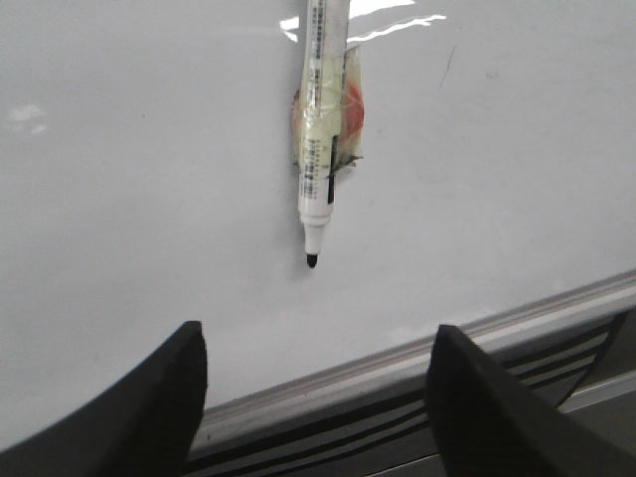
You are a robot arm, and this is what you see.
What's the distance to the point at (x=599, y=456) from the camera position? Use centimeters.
Approx. 6.8cm.
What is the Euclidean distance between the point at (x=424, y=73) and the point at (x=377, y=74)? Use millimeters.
Approx. 21mm.
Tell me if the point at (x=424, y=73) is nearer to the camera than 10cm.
No.
